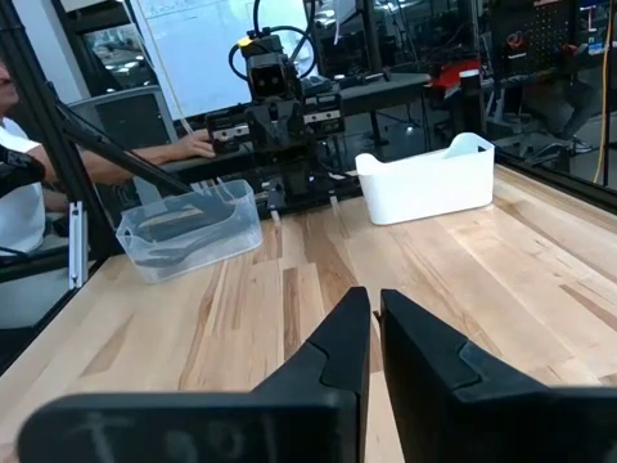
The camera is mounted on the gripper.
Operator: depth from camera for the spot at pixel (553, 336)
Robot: 32 cm
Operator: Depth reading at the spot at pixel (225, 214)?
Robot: 74 cm
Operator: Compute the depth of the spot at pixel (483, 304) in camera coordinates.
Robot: 38 cm
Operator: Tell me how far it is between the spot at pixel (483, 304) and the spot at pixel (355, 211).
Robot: 34 cm
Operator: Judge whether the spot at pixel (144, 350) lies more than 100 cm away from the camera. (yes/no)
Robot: no
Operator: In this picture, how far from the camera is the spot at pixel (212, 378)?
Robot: 38 cm
